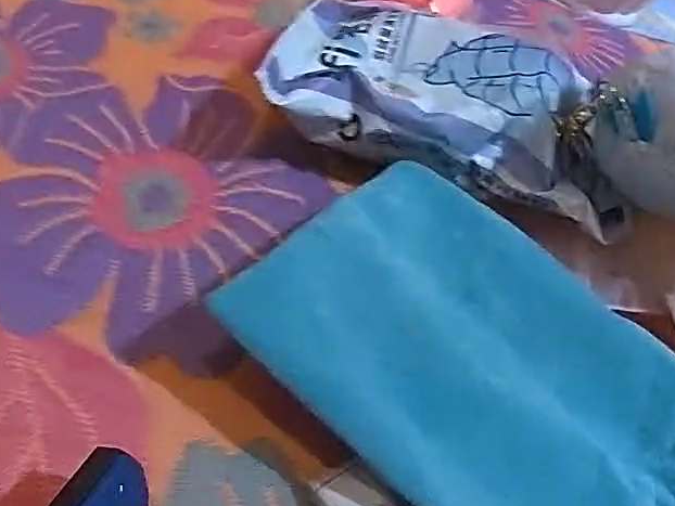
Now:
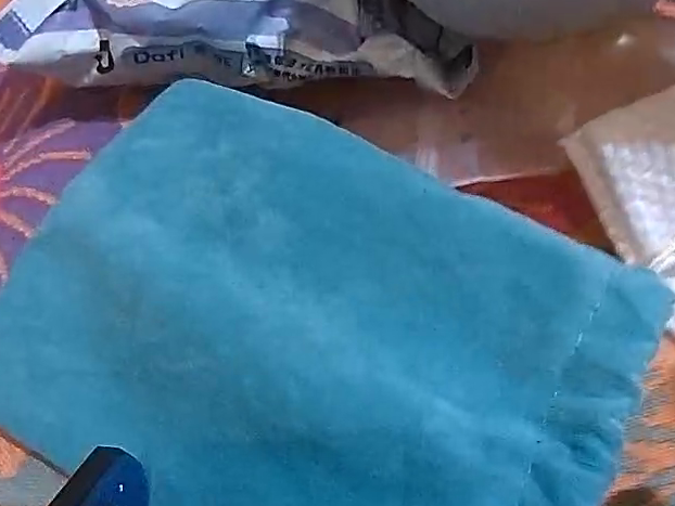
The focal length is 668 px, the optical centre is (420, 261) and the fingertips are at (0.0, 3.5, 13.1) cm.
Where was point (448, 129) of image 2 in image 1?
[599, 265]
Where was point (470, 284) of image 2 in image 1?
[626, 378]
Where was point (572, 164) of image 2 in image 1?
[670, 309]
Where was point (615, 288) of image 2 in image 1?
out of view
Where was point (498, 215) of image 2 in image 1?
[646, 337]
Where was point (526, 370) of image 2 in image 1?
[651, 441]
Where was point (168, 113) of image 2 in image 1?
[416, 195]
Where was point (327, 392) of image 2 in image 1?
[548, 429]
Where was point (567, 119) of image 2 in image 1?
out of view
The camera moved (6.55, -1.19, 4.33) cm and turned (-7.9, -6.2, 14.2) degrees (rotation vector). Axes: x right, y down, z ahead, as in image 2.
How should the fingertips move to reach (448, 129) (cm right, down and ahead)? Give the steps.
Same point in image 1: (599, 265)
Lens distortion: small
With the camera's turn undone = (599, 265) rotated by (7.9, 6.2, -14.2) degrees = (665, 116)
Disparity in x = 665 - 448 = 217 px
Pixels from centre = 665 - 420 = 245 px
Depth = (focal length * move right - pixels from centre * move ahead) / disparity = (668 * 6.55 - 245 * 4.33) / 217 = (4375.4 - 1060.85) / 217 = 3314.55 / 217 = 15.3 cm
Right of the camera = (x - centre x) * depth / focal length = (448 - 420) * 15.3 / 668 = 0.6 cm
Down from the camera = (y - centre y) * depth / focal length = (129 - 261) * 15.3 / 668 = -3.0 cm
From the fingertips = (right, down, depth) - fingertips = (0.6, -3.0, 15.3) - (0.0, 3.5, 13.1) = (0.6, -6.5, 2.2) cm
Between the fingers? no
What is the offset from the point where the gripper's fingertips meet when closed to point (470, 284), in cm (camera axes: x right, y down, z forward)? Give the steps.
Same point in image 1: (626, 378)
Lens distortion: small
With the camera's turn undone = (626, 378) rotated by (7.9, 6.2, -14.2) degrees = (717, 224)
Disparity in x = 717 - 470 = 247 px
Pixels from centre = 717 - 420 = 297 px
Depth = (focal length * move right - pixels from centre * move ahead) / disparity = (668 * 6.55 - 297 * 4.33) / 247 = (4375.4 - 1286.01) / 247 = 3089.39 / 247 = 12.5 cm
Right of the camera = (x - centre x) * depth / focal length = (470 - 420) * 12.5 / 668 = 0.9 cm
Down from the camera = (y - centre y) * depth / focal length = (284 - 261) * 12.5 / 668 = 0.4 cm
From the fingertips = (right, down, depth) - fingertips = (0.9, 0.4, 12.5) - (0.0, 3.5, 13.1) = (0.9, -3.1, -0.6) cm
Between the fingers? no
